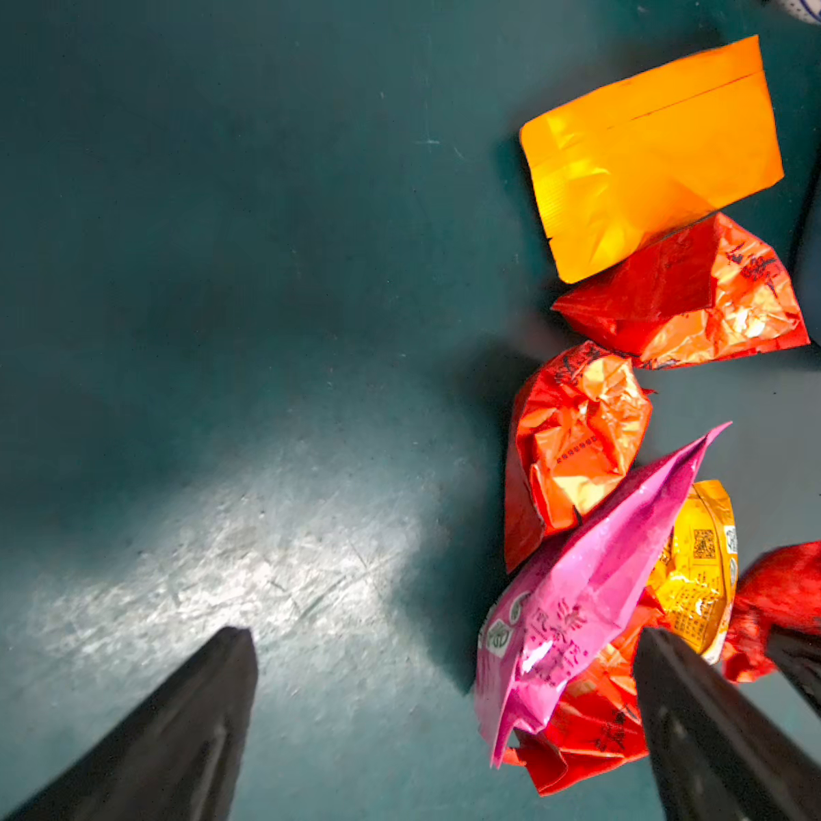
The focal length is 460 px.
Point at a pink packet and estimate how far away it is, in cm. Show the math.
Location: (565, 608)
Edges: (478, 717), (702, 437)
Size in pixels = √((702 − 478)² + (717 − 437)²) = 359 px
Physical size ≈ 12.8 cm
Distance = focal length × physical size / size in pixels = 460 × 12.8 / 359 = 16.4 cm
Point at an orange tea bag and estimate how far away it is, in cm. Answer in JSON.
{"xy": [656, 149], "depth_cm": 17.0}
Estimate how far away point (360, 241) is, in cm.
14.3
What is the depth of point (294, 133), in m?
0.13
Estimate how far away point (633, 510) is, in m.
0.17
